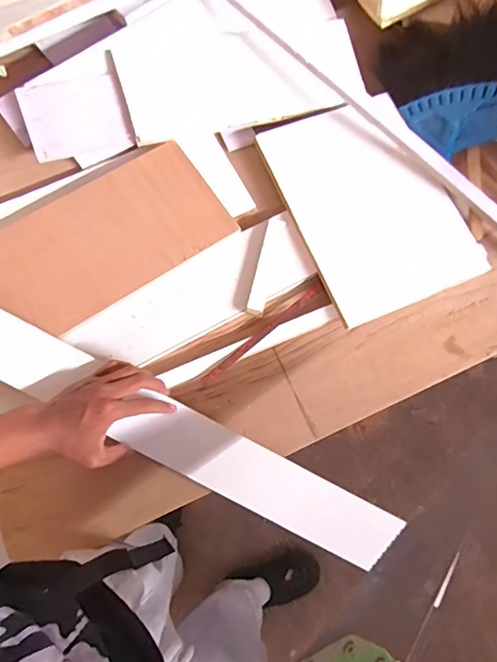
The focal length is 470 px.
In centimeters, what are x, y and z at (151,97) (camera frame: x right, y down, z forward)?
(-14.8, -35.8, 71.8)

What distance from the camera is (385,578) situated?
450mm

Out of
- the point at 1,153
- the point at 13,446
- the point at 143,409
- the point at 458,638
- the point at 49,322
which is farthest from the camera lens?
the point at 458,638

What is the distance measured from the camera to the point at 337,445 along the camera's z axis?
4.625ft

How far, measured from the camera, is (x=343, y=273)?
710 mm

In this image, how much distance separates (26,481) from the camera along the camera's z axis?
63.3 centimetres

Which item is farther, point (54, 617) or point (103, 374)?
point (103, 374)

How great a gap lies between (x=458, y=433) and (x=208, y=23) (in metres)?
1.203

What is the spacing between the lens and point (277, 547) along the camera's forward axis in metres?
1.270

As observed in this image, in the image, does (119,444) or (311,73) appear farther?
(311,73)

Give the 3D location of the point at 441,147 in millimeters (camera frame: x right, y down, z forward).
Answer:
(305, -289, 727)

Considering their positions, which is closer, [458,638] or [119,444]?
[119,444]

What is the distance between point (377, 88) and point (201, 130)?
30.1 centimetres

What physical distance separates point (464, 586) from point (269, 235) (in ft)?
3.824

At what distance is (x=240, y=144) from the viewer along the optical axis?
0.766 metres

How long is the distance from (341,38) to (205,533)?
1238mm

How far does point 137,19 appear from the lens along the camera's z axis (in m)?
0.720

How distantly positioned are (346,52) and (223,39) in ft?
0.684

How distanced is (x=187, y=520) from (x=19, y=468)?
0.831 metres

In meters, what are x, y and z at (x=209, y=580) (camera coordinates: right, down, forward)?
(-0.105, 0.673, 1.263)

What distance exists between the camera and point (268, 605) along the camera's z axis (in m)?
1.173

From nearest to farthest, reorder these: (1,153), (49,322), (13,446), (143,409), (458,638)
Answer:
(13,446) < (143,409) < (49,322) < (1,153) < (458,638)

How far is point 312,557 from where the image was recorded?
1.219m
